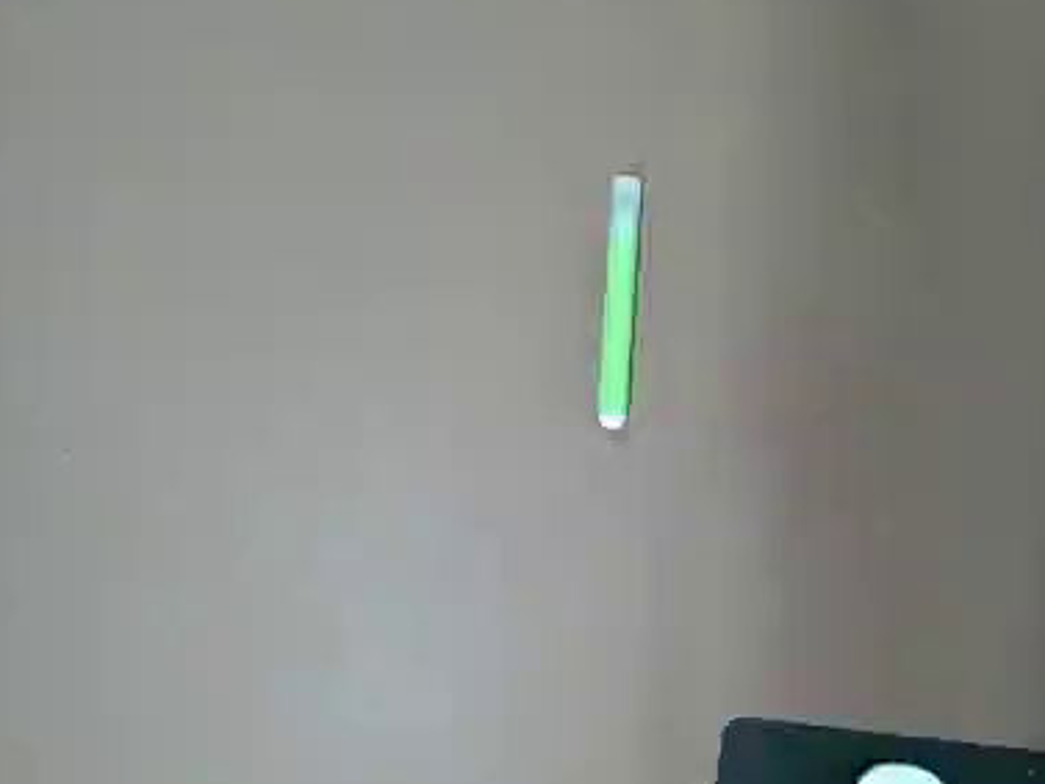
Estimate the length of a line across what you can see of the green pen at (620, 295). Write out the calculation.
Real size: about 13.6 cm
Edges: (611, 430), (629, 176)
Apparent size = sqrt((629 - 611)^2 + (430 - 176)^2) = 255 px
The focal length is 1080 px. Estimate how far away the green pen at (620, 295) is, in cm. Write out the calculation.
Distance = focal length * real size / apparent size = 1080 * 13.6 / 255 = 57.6 cm
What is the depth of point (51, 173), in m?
0.572
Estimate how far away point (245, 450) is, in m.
0.601
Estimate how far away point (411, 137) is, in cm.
57.0
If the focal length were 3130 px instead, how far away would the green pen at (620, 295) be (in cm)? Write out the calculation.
Distance = focal length * real size / apparent size = 3130 * 13.6 / 255 = 166.9 cm
